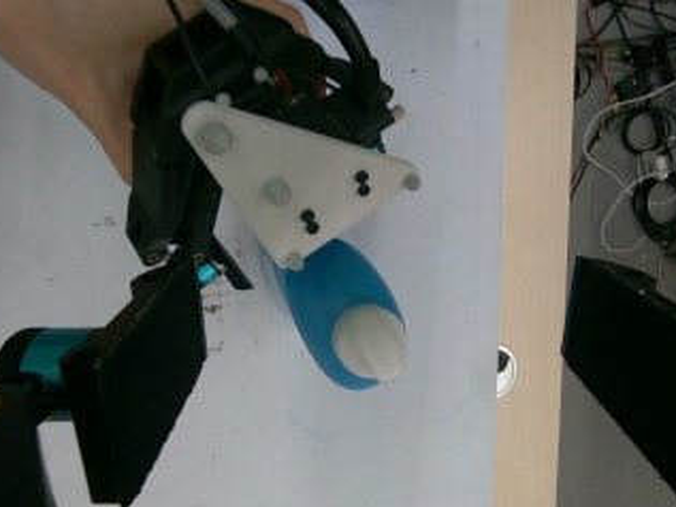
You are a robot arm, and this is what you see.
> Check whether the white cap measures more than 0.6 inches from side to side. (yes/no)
Yes
